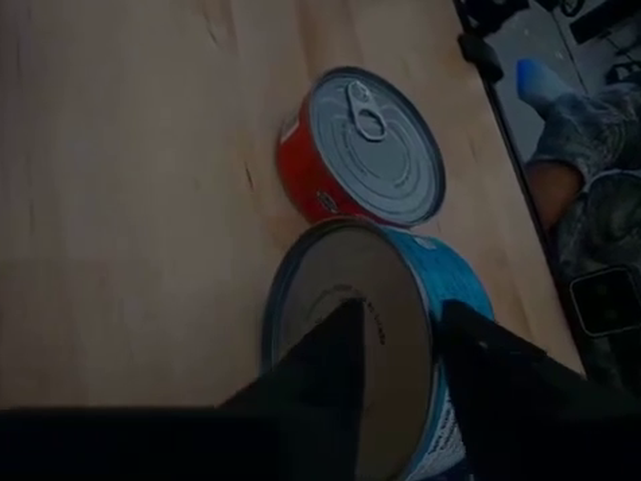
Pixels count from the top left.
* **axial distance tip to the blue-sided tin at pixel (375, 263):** 12mm
